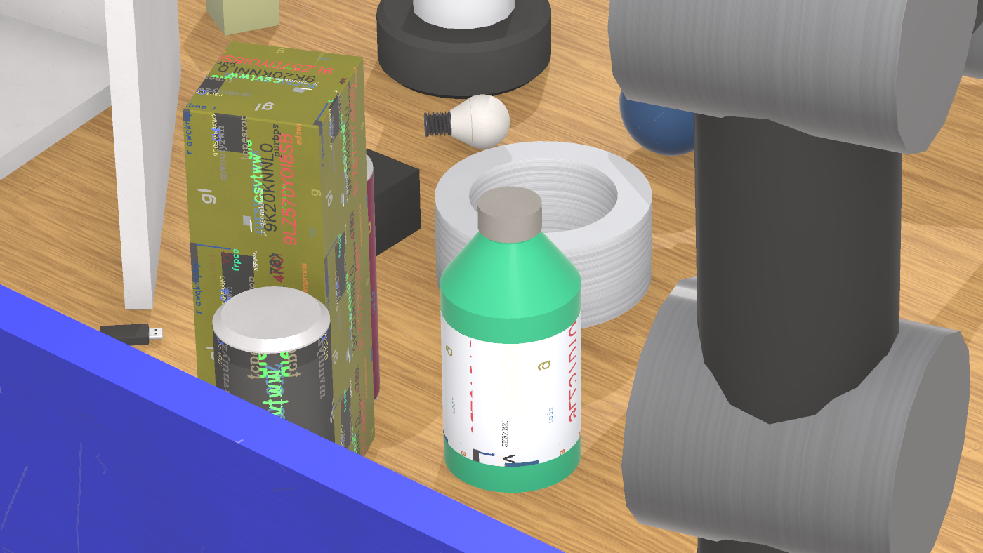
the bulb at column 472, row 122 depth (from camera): 2.3 meters
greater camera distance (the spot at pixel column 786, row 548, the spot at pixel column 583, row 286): the spot at pixel column 583, row 286
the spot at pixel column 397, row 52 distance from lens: 2.3 meters
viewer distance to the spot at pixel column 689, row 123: 2.2 meters
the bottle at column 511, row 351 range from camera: 2.0 meters
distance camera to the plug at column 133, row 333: 2.1 meters
